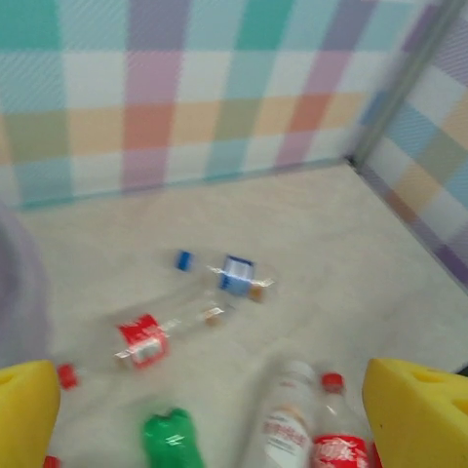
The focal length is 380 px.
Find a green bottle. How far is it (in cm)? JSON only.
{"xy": [169, 439], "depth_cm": 40.6}
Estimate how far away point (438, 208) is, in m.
0.82
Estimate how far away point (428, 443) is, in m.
0.07
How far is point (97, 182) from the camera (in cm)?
69.2
